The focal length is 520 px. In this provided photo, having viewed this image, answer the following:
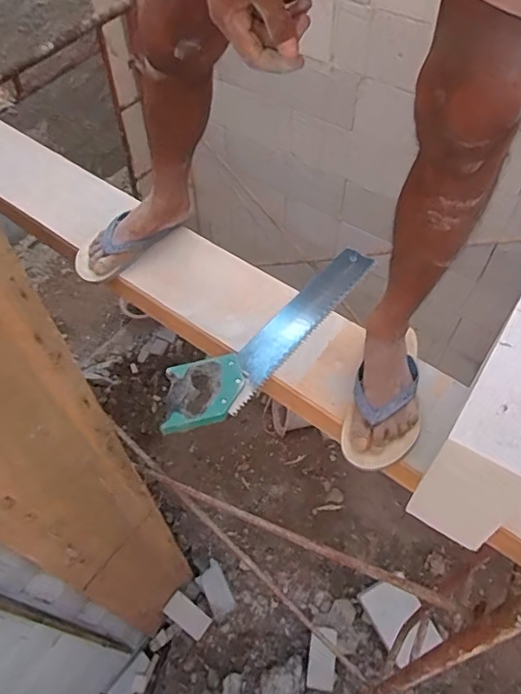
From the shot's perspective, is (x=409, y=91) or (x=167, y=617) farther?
(x=167, y=617)

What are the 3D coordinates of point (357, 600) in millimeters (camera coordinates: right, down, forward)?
(395, 1030, 2120)

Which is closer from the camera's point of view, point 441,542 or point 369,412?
point 369,412

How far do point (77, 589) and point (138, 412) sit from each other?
1.50 metres

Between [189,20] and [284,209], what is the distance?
1.65m

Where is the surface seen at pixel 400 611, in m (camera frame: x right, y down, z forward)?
(0.503, 0.952, 1.882)

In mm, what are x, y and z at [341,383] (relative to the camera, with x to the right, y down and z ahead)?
(131, 59, 845)

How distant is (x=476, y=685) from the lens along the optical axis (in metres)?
1.90

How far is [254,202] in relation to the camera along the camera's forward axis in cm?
223.1

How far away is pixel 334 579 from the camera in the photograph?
7.176ft

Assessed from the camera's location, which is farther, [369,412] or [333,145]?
[333,145]

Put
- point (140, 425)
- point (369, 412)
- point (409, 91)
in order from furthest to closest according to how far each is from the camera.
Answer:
1. point (140, 425)
2. point (409, 91)
3. point (369, 412)

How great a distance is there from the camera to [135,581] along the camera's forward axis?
1.74 metres

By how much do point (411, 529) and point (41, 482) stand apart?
176.2 centimetres

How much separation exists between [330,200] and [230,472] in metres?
1.36

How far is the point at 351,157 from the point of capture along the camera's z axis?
194.6 centimetres

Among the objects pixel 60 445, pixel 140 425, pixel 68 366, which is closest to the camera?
pixel 68 366

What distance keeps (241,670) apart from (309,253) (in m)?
1.66

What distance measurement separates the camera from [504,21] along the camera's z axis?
1.228 ft

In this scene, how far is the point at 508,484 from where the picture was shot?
54.2 cm

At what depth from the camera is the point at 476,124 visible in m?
0.41

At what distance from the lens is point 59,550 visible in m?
1.22

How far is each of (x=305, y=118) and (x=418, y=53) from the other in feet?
1.71
